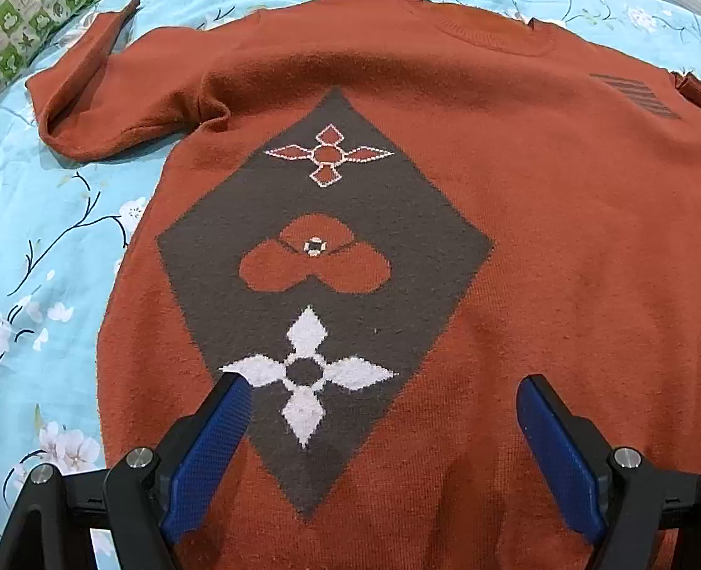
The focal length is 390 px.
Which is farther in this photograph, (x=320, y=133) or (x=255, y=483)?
(x=320, y=133)

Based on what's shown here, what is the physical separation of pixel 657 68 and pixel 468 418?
0.420m

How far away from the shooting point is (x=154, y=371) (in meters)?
0.136

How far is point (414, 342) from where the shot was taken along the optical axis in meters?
0.140

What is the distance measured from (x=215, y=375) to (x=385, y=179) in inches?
4.66

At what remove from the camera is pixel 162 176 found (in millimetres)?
193

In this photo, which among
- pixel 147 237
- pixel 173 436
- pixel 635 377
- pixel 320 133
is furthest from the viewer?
pixel 320 133

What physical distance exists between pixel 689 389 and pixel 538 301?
0.297 ft

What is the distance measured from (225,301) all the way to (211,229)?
3.9 cm

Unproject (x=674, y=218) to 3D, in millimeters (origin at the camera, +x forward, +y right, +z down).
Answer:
(174, 198, -40)

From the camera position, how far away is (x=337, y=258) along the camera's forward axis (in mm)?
159

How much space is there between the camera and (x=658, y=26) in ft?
1.148

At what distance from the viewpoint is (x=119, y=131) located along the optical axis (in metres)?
0.225

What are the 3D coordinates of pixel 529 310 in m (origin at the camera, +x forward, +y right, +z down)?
(0.144, 0.072, 0.011)

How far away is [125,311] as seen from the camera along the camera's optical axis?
147 mm

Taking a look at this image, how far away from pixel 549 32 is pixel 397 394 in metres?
0.403

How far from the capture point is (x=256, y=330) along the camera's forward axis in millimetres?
144

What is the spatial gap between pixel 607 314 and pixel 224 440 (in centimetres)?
15.8

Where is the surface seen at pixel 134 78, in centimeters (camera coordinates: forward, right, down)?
(25.6, -18.6, -17.0)

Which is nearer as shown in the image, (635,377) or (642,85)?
(635,377)

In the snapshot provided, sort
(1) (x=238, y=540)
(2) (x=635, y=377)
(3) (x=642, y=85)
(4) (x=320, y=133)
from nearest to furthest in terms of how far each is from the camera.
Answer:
(1) (x=238, y=540)
(2) (x=635, y=377)
(4) (x=320, y=133)
(3) (x=642, y=85)

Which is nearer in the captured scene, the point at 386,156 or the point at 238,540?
the point at 238,540

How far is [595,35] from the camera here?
1.084ft
